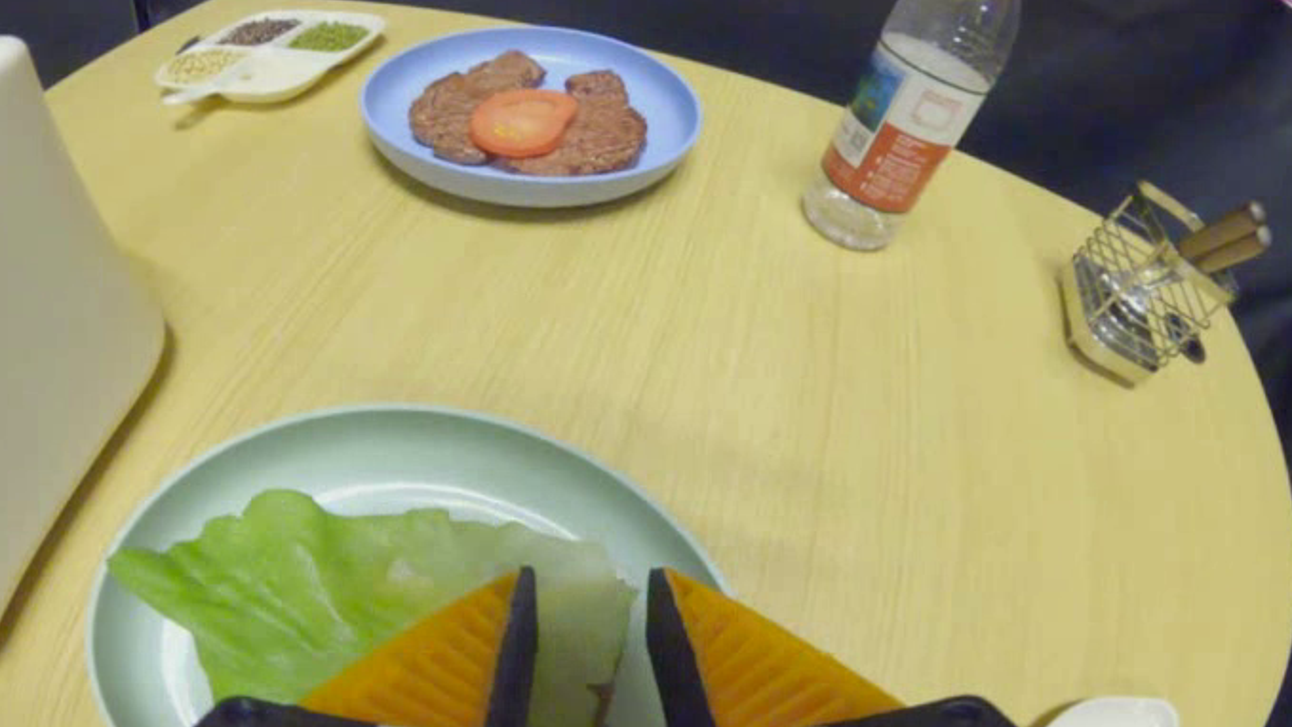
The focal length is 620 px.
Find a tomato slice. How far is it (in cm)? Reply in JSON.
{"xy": [520, 122], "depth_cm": 32.5}
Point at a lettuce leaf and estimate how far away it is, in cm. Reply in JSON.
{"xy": [280, 587], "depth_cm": 13.8}
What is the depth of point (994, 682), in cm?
15.8
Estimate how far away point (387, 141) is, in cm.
28.9
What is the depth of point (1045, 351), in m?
0.31
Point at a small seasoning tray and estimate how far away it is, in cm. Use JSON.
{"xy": [269, 54], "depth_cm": 37.1}
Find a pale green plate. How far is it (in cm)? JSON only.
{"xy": [434, 444], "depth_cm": 19.2}
